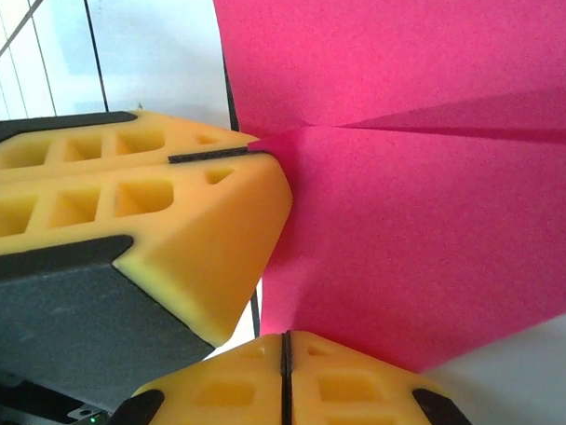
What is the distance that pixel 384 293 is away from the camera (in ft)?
0.253

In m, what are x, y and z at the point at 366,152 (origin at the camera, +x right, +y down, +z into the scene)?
(0.016, -0.012, 0.073)

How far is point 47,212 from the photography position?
2.49 inches

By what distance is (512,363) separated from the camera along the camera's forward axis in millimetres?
62

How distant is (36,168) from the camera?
0.239 feet

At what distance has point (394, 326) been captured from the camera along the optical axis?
0.254 ft

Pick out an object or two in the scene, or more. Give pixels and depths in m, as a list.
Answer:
- paper (419,222): 0.068 m

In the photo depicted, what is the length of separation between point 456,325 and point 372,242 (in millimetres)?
22

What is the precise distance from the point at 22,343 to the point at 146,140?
0.048m

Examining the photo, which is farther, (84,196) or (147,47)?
(147,47)

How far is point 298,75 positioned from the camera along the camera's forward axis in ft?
0.260

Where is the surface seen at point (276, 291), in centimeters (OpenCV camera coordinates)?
(-0.2, 2.2, 10.3)

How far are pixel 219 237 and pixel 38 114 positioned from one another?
286 mm

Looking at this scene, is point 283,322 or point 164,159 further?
point 283,322

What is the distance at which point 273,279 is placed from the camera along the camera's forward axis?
102mm

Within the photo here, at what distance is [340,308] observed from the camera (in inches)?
3.43

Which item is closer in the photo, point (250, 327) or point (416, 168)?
point (416, 168)

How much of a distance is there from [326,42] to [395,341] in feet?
0.208
